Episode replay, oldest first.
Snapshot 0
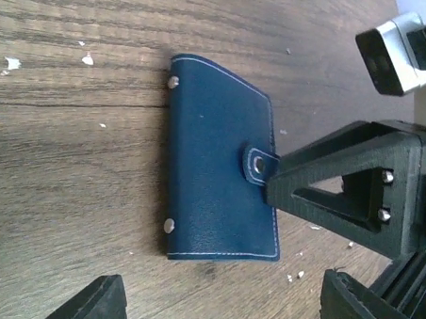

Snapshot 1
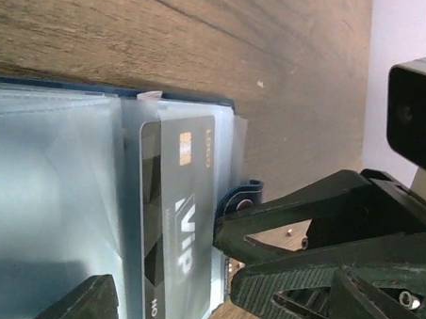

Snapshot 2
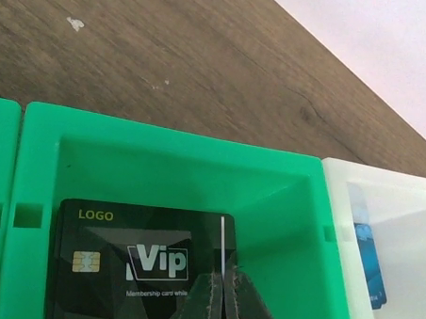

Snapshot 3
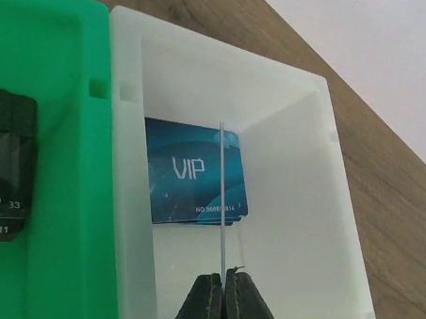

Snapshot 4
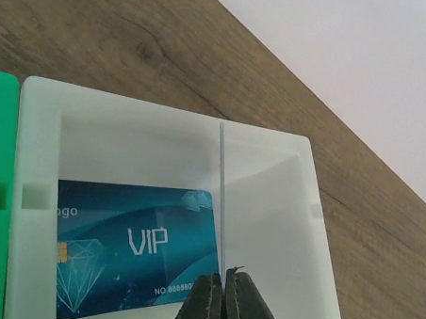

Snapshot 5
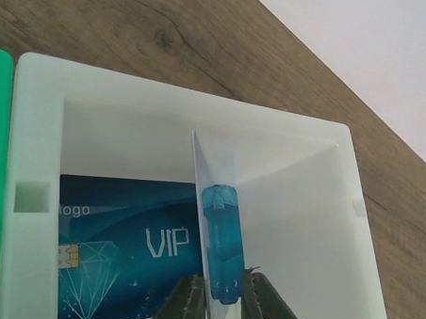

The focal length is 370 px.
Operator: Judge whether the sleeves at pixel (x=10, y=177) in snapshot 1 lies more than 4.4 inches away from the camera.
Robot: no
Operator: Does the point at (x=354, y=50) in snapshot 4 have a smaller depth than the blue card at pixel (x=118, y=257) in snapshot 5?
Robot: no
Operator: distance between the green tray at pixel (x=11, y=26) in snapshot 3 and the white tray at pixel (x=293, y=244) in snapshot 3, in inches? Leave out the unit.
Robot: 6.4
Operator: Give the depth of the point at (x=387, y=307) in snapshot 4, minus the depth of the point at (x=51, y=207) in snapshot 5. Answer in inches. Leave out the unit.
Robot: 8.5
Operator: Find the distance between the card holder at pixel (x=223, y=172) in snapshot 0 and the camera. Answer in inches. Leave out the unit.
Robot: 7.6
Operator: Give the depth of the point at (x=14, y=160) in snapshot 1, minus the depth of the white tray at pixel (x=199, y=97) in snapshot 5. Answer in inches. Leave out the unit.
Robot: -1.6
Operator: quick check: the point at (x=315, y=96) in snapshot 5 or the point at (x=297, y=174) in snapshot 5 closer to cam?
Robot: point at (x=297, y=174) in snapshot 5
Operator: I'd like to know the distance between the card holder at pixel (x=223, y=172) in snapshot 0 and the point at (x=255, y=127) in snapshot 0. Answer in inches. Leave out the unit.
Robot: 1.7
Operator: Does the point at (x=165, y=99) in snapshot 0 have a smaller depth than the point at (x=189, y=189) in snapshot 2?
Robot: no
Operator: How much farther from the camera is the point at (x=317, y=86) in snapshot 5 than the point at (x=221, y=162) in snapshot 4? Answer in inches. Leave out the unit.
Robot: 4.4
